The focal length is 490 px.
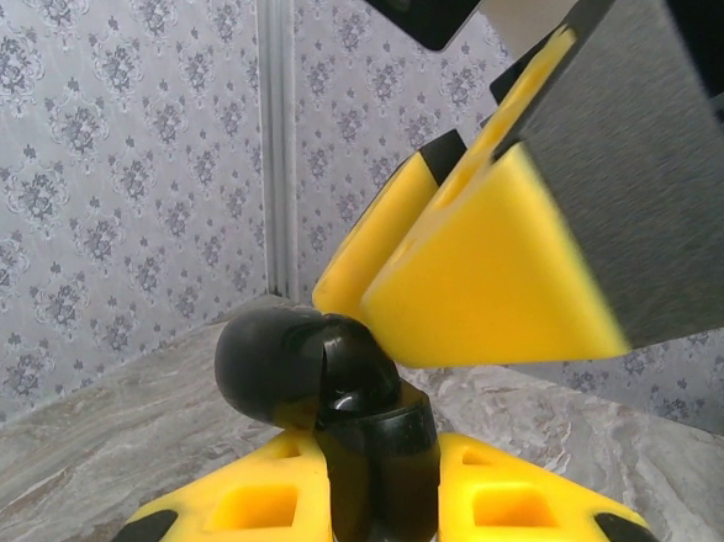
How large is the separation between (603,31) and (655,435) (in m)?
0.601

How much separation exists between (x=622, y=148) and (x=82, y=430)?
593 millimetres

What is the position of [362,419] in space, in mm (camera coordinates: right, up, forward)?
(0, -23, 74)

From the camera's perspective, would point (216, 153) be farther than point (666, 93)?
Yes

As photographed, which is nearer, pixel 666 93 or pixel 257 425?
pixel 666 93

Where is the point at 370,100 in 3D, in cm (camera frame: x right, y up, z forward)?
(1.3, 25.3, 72.2)

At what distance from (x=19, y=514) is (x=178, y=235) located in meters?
0.384

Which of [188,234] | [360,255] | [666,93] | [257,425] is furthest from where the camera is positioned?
[188,234]

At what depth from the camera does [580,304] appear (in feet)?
0.225

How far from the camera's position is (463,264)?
7.4cm

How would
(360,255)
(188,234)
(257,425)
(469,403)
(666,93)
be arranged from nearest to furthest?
(666,93), (360,255), (257,425), (469,403), (188,234)

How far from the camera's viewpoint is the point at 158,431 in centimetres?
52.2

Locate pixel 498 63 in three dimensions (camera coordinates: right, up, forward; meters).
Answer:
(0.175, 0.266, 0.617)

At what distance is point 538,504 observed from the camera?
0.215 feet

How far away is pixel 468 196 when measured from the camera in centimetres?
7.1

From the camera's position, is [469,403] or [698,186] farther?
[469,403]

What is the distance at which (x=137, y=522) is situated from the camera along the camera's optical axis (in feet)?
0.199

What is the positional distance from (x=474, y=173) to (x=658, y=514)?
0.503 m

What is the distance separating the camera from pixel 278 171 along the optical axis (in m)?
0.824

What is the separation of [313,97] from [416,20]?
2.176ft

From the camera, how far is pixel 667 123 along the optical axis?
0.226ft

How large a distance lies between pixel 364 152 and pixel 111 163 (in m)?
0.350

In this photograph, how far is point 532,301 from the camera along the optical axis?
7.1 centimetres
